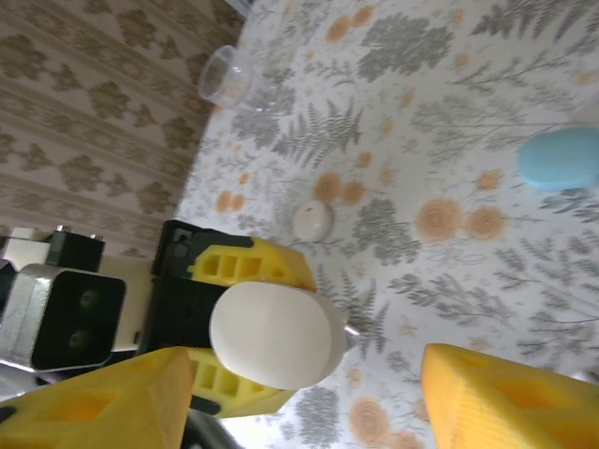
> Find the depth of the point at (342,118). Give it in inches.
17.9 in
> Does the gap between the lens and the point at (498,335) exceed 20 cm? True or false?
true
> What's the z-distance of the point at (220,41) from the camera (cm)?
77.1 cm
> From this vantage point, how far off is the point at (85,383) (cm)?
7.2 cm
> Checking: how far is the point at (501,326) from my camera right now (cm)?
27.7 cm
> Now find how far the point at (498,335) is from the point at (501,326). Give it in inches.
0.3 in
